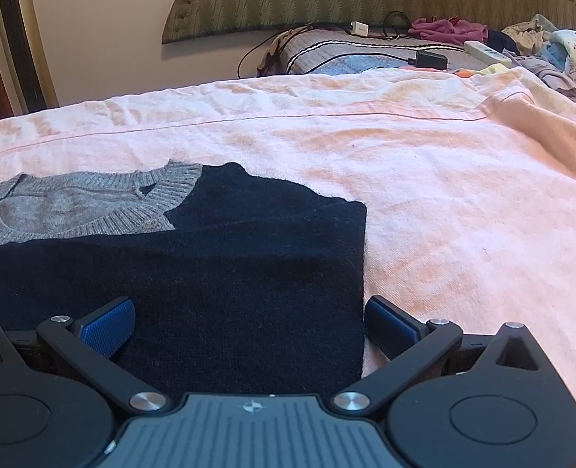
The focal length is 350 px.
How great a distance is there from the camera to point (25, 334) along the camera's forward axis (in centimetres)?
7.4

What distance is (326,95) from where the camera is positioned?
1.167 ft

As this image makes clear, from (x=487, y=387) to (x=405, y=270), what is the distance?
0.100 meters

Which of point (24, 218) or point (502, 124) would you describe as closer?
point (24, 218)

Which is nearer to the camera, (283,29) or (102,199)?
(102,199)

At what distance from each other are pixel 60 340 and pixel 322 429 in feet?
0.214

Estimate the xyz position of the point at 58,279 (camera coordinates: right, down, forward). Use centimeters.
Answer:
(-11.3, 2.4, 14.5)

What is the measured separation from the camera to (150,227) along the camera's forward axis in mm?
190

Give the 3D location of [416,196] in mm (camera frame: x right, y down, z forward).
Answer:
(78, -22, 200)

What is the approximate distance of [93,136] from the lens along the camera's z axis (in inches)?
12.17

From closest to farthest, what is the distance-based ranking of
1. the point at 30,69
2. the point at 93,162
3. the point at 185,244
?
the point at 185,244 < the point at 93,162 < the point at 30,69

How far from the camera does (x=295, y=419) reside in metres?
0.055

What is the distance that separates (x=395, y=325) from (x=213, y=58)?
116.0 centimetres

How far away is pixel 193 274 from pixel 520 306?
0.152m

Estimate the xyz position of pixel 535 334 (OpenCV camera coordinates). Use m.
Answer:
(0.110, 0.045, 0.119)

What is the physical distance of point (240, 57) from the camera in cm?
105.4

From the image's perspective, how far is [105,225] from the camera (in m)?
0.193

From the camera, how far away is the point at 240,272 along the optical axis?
5.97 inches

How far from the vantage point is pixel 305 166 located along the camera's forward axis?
23.7 cm

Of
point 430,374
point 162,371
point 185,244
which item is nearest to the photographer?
point 430,374

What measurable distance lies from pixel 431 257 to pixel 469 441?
0.409 feet

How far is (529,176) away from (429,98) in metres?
0.161
